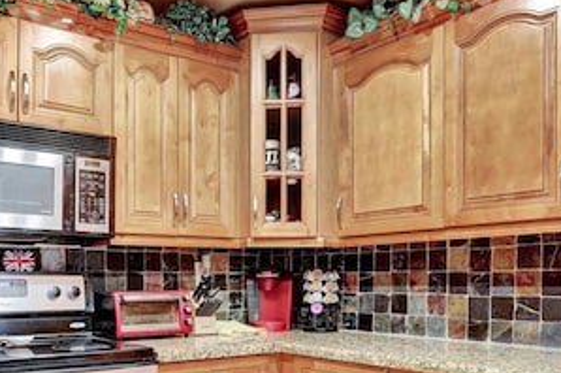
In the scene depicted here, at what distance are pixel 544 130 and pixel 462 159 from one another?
0.97 feet

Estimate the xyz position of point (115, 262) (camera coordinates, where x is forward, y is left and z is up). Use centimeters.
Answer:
(258, 74, -34)

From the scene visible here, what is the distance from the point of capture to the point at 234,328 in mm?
2653

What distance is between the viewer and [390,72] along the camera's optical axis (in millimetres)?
2570

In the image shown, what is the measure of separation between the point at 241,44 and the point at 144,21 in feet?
1.66

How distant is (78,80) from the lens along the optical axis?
7.52ft

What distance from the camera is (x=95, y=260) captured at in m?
2.52

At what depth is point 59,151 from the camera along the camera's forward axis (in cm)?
219

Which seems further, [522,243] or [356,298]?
[356,298]

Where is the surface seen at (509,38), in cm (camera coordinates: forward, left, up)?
(221, -76, 48)

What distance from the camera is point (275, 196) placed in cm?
273

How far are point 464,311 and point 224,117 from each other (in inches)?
52.2

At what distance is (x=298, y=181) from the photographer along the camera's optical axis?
2.73m

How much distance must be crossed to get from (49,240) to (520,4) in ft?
6.16

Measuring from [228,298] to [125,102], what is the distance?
1.12 meters

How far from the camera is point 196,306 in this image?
9.00 feet

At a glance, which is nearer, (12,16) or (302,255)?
(12,16)

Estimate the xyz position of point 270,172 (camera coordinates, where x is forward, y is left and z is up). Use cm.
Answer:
(269, 5, 6)

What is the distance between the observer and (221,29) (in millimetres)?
2753

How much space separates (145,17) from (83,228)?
2.98 ft
